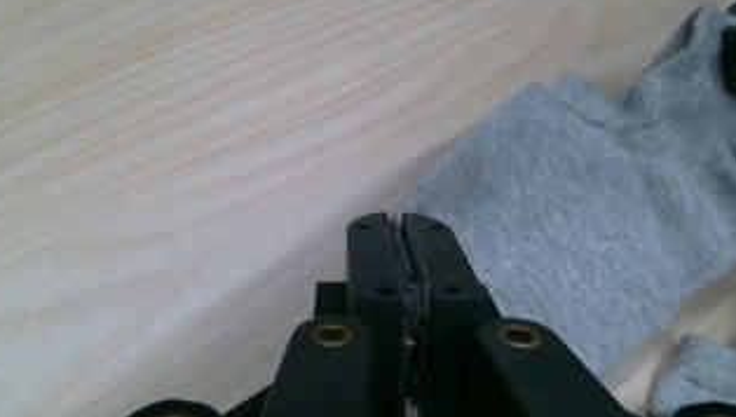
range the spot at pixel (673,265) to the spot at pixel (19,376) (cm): 19
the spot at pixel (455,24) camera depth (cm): 23
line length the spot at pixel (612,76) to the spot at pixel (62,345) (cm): 23
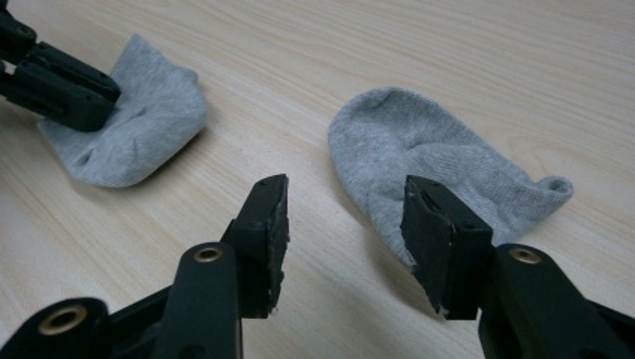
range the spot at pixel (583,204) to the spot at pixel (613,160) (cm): 4
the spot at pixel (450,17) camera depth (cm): 25
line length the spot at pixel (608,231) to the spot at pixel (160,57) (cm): 25
